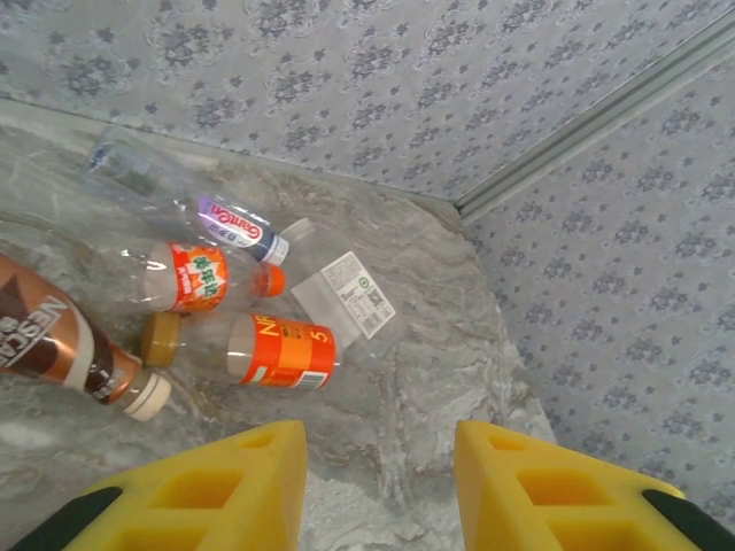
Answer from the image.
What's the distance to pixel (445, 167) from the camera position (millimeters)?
741
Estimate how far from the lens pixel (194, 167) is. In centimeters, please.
46.2
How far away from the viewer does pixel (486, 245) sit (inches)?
34.6
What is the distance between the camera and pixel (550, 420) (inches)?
31.2
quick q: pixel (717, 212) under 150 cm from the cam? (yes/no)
Yes
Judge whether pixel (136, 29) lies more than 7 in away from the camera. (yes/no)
Yes
